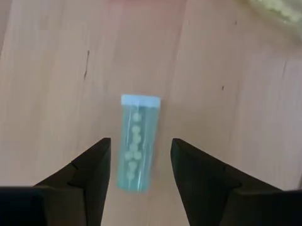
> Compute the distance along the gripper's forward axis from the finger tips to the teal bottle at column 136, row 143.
3.8 centimetres
